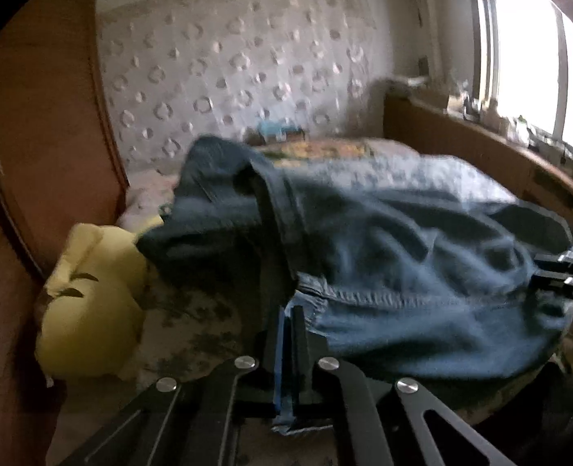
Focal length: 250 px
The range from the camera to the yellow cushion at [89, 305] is 31.5cm.
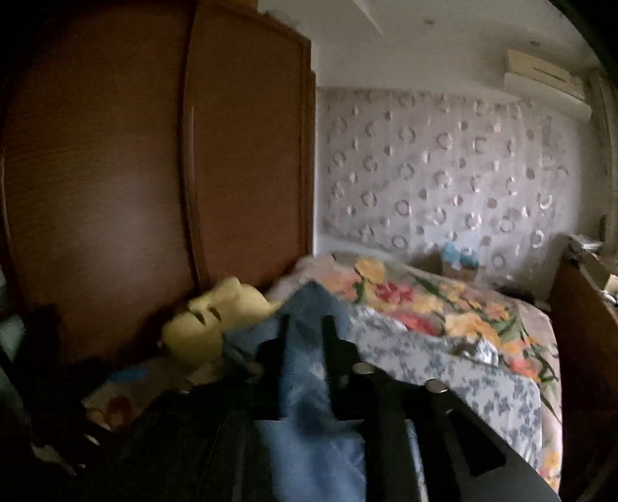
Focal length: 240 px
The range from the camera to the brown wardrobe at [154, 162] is 62.2cm.
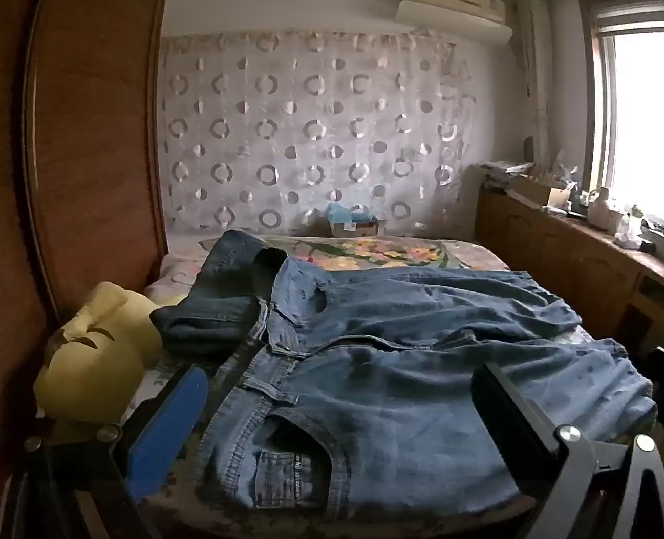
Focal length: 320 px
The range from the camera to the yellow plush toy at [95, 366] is 42.3cm.
